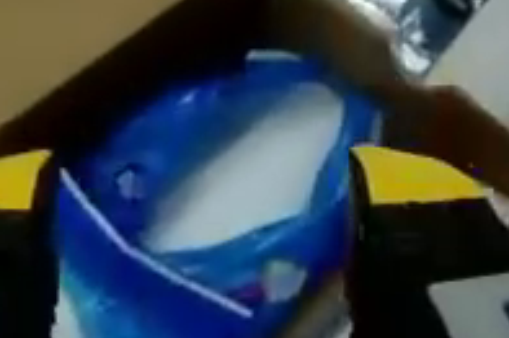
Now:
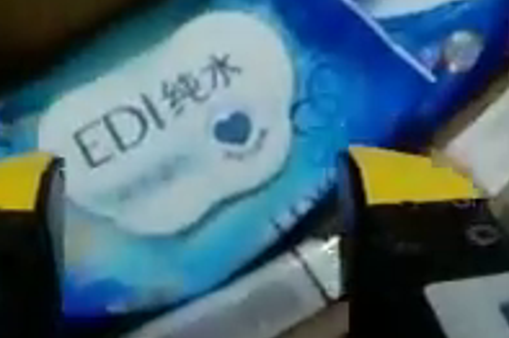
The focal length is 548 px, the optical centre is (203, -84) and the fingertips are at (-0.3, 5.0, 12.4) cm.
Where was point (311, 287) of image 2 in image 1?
out of view
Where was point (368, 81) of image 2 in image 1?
[166, 324]
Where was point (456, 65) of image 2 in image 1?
[276, 295]
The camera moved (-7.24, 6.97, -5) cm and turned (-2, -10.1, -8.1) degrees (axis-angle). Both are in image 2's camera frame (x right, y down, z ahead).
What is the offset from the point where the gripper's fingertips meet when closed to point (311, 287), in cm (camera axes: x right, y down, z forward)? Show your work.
In image 1: out of view, so can't triangulate
Depth by eye ≈ 16.5 cm
Right of the camera ≈ 4.0 cm
Down from the camera ≈ 13.7 cm
Offset = (right, down, depth) - fingertips = (4.0, 13.7, 16.5) - (-0.3, 5.0, 12.4) = (4.3, 8.7, 4.1) cm
Is that point where the fingertips would close? no
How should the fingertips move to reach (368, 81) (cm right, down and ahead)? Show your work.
In image 1: (166, 324)
Lens distortion: too large to triangulate
Depth by eye ≈ 21.1 cm
Right of the camera ≈ 6.8 cm
Down from the camera ≈ 6.8 cm
Offset = (right, down, depth) - fingertips = (6.8, 6.8, 21.1) - (-0.3, 5.0, 12.4) = (7.1, 1.8, 8.7) cm
Is that point where the fingertips would close? no
